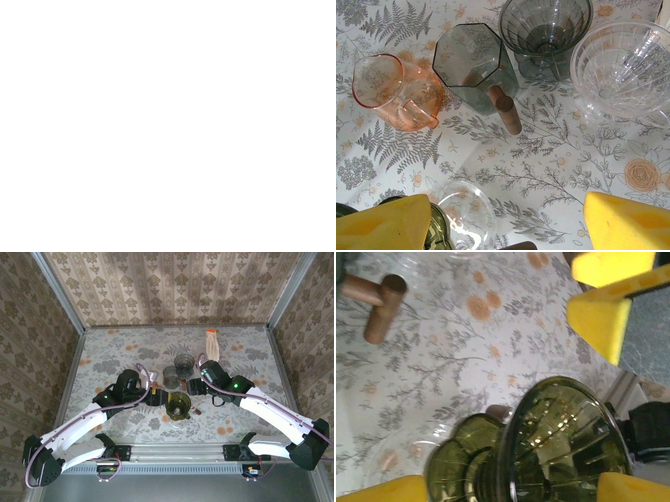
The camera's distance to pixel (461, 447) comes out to 6.8 in.
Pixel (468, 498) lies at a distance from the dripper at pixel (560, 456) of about 2.5 in.
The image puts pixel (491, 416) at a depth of 7.8 in.
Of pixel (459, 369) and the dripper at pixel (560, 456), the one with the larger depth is pixel (459, 369).
